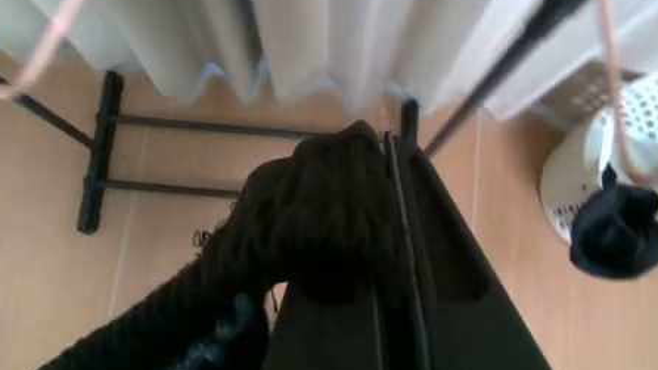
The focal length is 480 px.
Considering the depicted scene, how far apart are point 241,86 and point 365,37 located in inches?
15.42

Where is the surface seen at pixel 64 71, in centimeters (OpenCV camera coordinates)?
(-67.0, -28.8, 120.7)

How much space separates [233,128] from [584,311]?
937 millimetres

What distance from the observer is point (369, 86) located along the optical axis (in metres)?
1.030

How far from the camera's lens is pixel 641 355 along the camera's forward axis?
1085mm

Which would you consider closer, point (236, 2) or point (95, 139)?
point (236, 2)

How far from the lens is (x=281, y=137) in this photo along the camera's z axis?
118.2cm

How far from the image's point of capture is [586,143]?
2.885 ft

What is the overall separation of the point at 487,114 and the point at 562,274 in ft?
1.399

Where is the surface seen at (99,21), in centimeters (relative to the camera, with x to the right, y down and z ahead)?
(-45.1, -32.2, 93.5)

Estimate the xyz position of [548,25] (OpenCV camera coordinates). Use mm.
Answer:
(192, -140, 410)

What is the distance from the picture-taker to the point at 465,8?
2.315 ft

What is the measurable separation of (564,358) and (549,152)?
1.598ft

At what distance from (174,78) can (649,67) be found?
962 millimetres

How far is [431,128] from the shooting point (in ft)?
3.906

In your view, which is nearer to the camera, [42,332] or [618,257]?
[618,257]

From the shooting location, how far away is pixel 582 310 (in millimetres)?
1104

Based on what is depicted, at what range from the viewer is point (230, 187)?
1.160m

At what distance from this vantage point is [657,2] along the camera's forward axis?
636mm

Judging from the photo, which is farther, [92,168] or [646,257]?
[92,168]

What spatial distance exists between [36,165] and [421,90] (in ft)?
3.085
